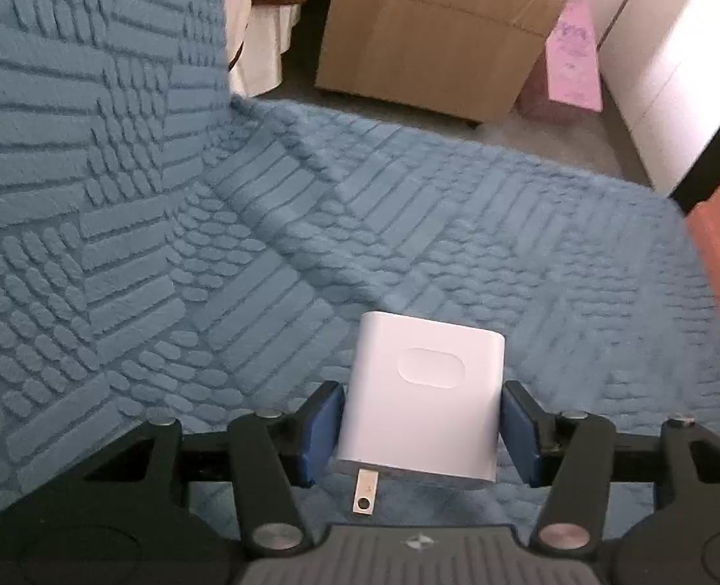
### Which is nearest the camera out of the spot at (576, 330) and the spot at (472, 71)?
the spot at (576, 330)

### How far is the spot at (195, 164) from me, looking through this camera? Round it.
approximately 10 in

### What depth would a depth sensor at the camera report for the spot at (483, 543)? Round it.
approximately 2 in

